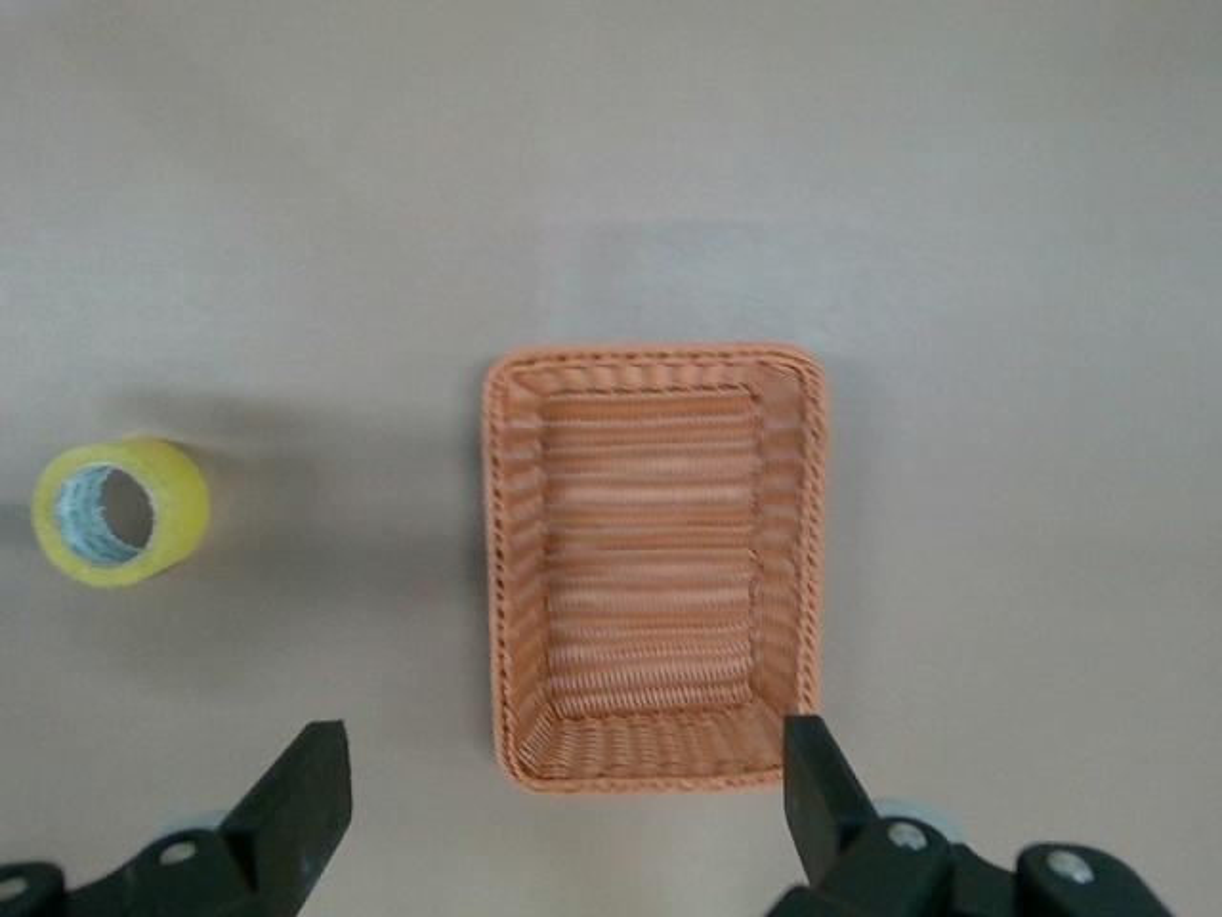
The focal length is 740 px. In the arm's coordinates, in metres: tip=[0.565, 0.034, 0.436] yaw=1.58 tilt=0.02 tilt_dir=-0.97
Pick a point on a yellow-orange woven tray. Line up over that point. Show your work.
Yellow-orange woven tray: at (655, 472)
Where the gripper would land: (607, 467)
Gap right in the image ≈ 0.038 m
Gap up in the image ≈ -0.005 m
Image right, in the arm's axes = (cos(yaw), sin(yaw)) = (cos(1.58), sin(1.58)) = (-0.009, 1.000)
Image up, in the arm's axes = (-sin(yaw), cos(yaw)) = (-1.000, -0.009)
Move = gap right × image right + gap up × image up = 0.038 × (-0.009, 1.000) + (-0.005) × (-1.000, -0.009) = (0.005, 0.038) m
Target = tip + move = (0.565, 0.034) + (0.005, 0.038) = (0.570, 0.072) m
Distance to move = √(0.005² + 0.038²) = 0.038 m
Lined up to begin with (within 0.02 m)? 0.038 ≥ 0.02, so no
